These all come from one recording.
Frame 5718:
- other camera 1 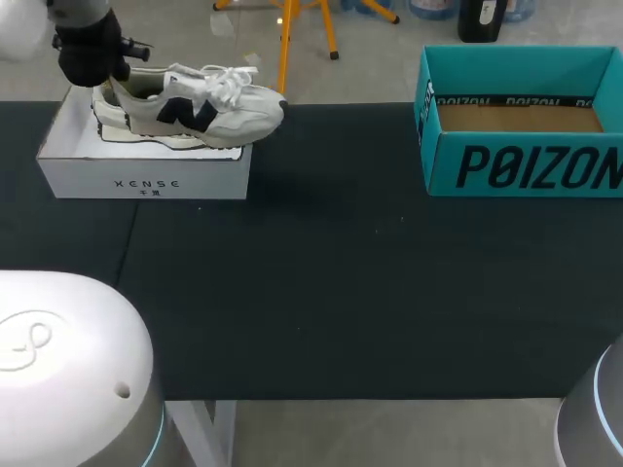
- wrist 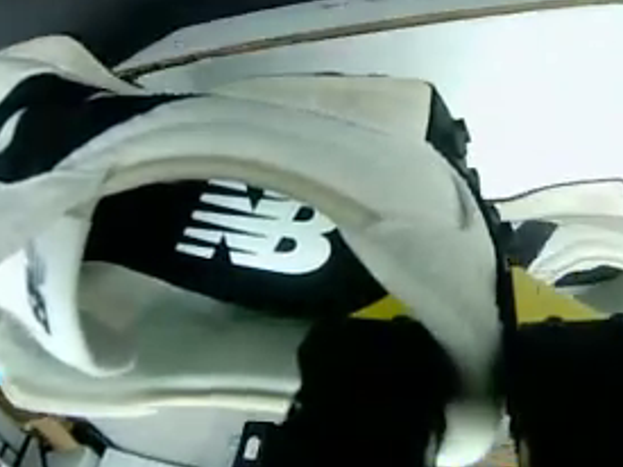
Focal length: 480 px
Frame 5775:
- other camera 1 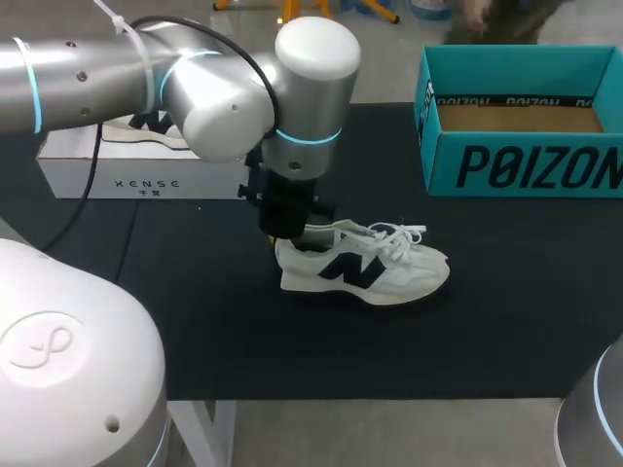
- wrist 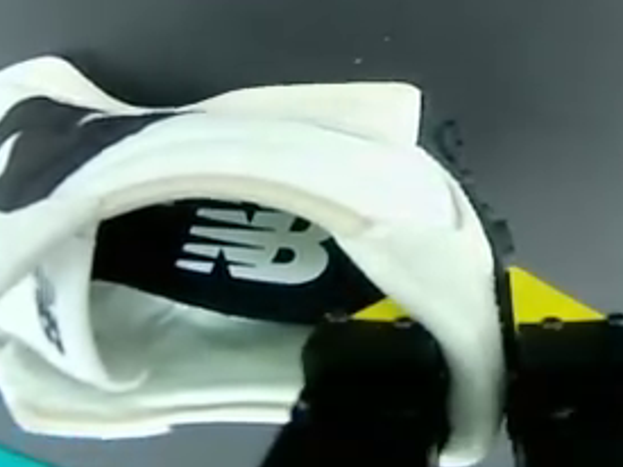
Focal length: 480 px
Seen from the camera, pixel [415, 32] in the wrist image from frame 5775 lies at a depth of 176 millimeters.
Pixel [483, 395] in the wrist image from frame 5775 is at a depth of 89 millimeters.
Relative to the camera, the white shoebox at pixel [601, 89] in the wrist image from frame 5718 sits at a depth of 278 millimeters.
